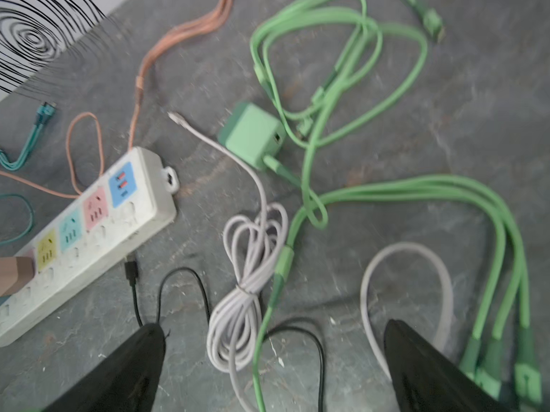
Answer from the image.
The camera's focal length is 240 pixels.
depth order the power strip at (125, 207) vs the teal cube plug at (253, 132) - farther	the power strip
the teal cube plug at (253, 132) breadth	5.2 centimeters
